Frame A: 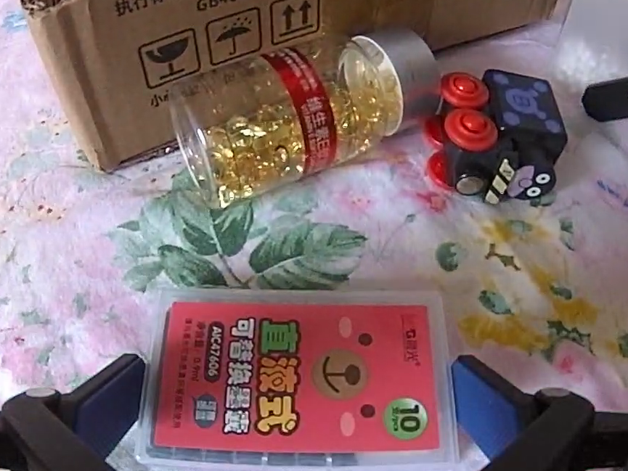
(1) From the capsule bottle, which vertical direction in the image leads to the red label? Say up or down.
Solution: down
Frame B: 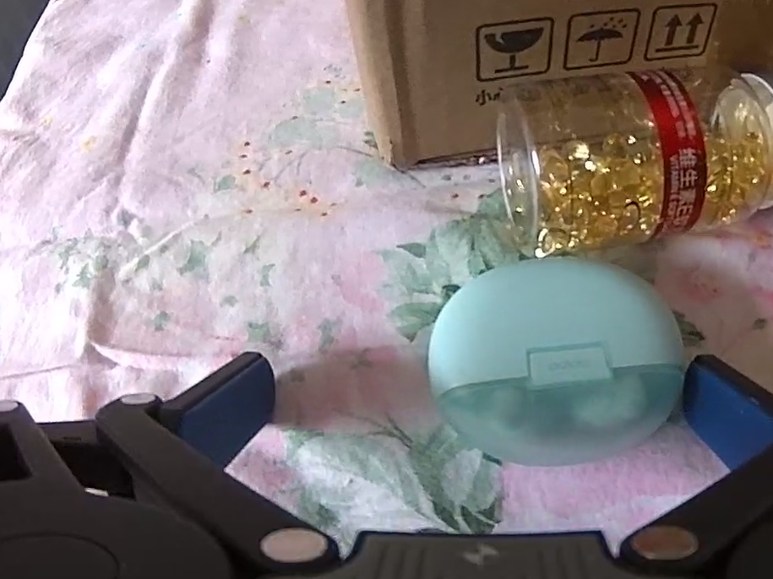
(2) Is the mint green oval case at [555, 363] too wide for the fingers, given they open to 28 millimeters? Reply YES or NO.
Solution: YES
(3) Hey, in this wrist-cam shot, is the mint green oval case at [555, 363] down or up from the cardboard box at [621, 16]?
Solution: down
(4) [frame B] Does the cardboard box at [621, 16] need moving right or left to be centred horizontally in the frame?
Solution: left
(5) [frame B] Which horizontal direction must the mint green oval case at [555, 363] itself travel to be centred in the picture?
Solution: left
